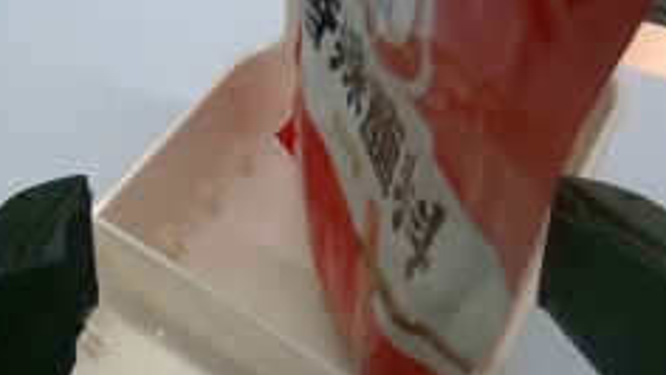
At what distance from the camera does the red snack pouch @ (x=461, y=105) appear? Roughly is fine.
about 115 millimeters
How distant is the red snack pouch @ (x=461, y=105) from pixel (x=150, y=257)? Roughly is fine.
about 117 millimeters
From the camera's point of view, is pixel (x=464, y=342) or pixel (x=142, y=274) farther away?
pixel (x=142, y=274)
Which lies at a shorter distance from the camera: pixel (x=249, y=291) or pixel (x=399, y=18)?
pixel (x=399, y=18)
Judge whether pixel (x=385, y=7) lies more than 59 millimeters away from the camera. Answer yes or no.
yes
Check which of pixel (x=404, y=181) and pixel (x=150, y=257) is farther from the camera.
pixel (x=150, y=257)
